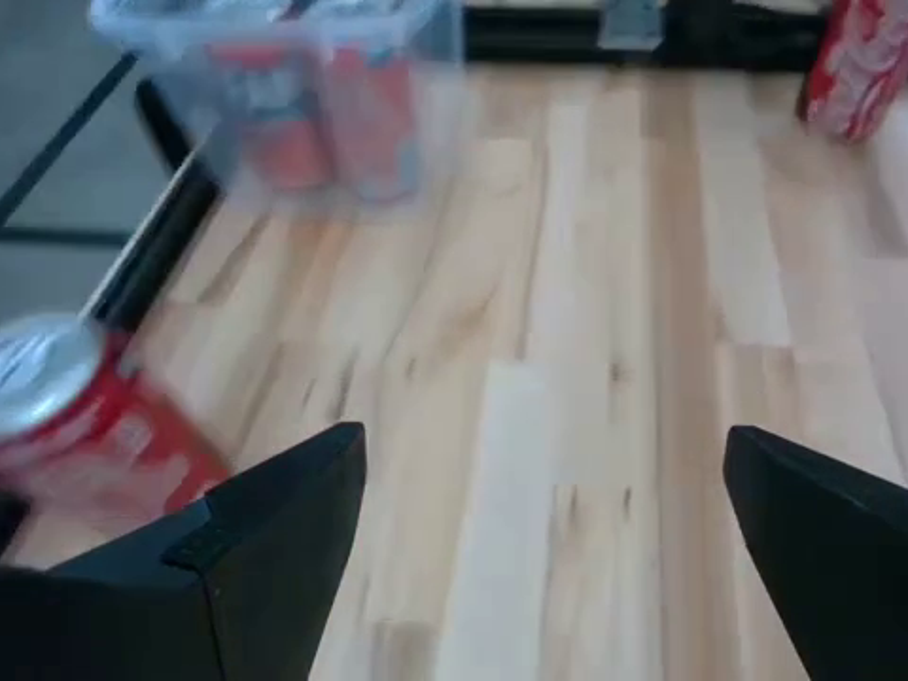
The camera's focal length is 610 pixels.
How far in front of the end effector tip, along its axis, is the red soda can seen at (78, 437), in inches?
3.8
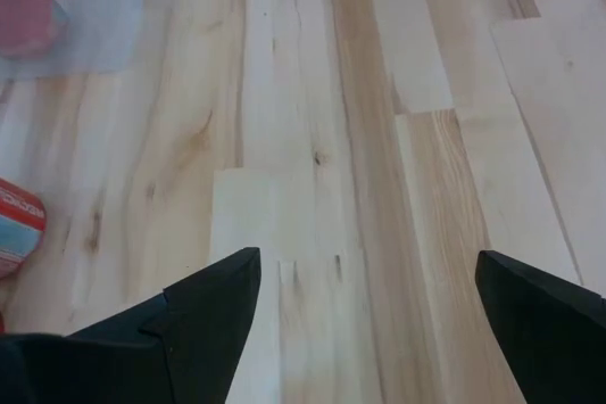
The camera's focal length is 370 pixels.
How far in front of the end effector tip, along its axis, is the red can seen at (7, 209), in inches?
4.2
